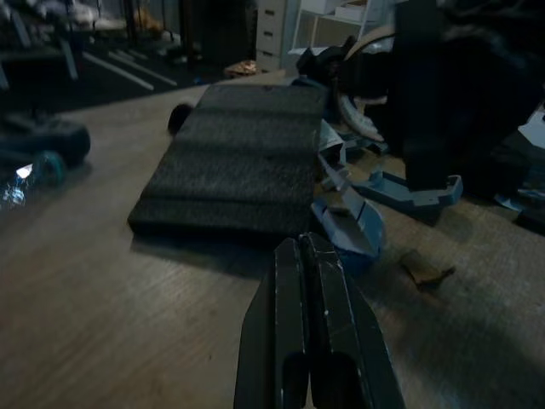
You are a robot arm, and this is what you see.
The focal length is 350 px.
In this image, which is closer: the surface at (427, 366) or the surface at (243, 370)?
surface at (243, 370)
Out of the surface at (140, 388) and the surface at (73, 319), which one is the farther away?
surface at (73, 319)
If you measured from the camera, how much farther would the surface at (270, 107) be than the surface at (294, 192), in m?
0.100
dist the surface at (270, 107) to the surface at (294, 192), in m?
0.136
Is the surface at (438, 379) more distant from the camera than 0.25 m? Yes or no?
No.
